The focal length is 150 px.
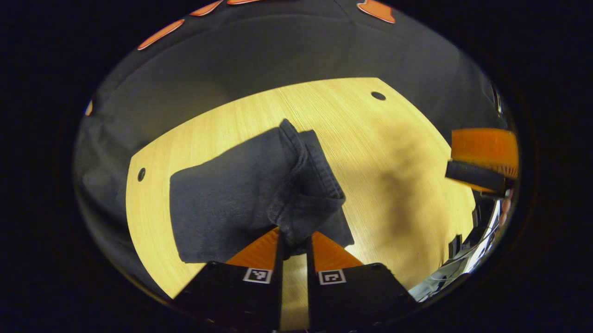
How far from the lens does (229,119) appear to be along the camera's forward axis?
1.006 ft

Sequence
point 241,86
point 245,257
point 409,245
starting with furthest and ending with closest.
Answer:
point 241,86 → point 409,245 → point 245,257

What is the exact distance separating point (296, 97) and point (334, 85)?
13.9 cm

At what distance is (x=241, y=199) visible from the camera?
8.59 inches

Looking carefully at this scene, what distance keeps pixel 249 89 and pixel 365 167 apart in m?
0.329

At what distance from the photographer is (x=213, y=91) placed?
0.264 metres

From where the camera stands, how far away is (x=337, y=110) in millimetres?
315

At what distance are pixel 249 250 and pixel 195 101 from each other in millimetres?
387

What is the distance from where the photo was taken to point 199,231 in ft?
0.652

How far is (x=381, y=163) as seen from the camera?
0.833 feet

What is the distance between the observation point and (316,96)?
0.335 metres

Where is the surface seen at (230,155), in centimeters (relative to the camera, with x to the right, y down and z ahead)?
(-12.0, -2.9, 25.1)

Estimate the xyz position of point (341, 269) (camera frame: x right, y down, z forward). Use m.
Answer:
(0.028, 0.071, 0.069)

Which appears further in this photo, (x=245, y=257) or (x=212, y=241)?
(x=212, y=241)

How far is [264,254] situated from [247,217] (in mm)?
127

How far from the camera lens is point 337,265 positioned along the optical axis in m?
0.077

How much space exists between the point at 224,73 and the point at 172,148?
253mm

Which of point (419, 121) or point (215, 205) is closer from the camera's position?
point (215, 205)

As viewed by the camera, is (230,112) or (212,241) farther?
(230,112)

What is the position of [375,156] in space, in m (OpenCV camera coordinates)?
(0.153, -0.028, 0.261)

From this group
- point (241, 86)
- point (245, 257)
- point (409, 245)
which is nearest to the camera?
point (245, 257)

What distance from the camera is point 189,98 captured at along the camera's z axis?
25.5cm

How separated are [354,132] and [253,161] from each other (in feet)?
0.699
